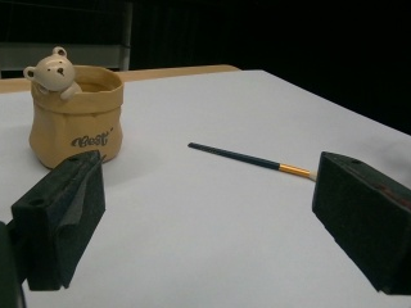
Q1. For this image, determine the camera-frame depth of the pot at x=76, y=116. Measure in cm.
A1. About 22.3 cm

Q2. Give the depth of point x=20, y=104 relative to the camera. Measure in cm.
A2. About 32.4 cm

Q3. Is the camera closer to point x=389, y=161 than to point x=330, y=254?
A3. No

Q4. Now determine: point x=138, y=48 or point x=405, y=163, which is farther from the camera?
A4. Point x=138, y=48

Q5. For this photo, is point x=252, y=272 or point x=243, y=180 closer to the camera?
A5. Point x=252, y=272

